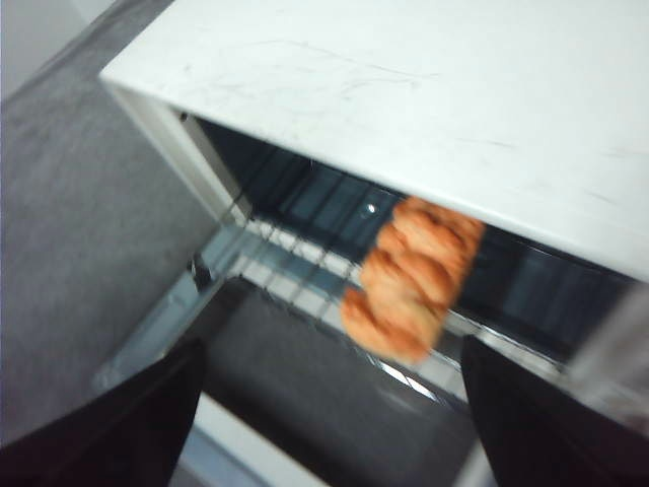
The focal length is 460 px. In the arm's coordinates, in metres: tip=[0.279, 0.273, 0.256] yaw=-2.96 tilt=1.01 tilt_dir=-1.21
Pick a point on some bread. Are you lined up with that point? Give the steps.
Bread: at (413, 274)
Where the gripper would land if lowered vertically: (421, 481)
Gap right in the picture: about 0.017 m
Gap up in the picture: about 0.081 m
Picture right, in the arm's axes = (cos(yaw), sin(yaw)) = (cos(-2.96), sin(-2.96)) = (-0.984, -0.181)
Picture up, in the arm's axes = (-sin(yaw), cos(yaw)) = (0.181, -0.984)
Move = gap right * picture right + gap up * picture up = 0.017 * (-0.984, -0.181) + 0.081 * (0.181, -0.984) = (-0.002, -0.083) m
New position = tip + move = (0.279, 0.273) + (-0.002, -0.083) = (0.277, 0.190) m
Distance to move = sqrt((-0.002)^2 + (-0.083)^2) = 0.083 m
Lined up (within 0.02 m)? 0.083 >= 0.02, so no
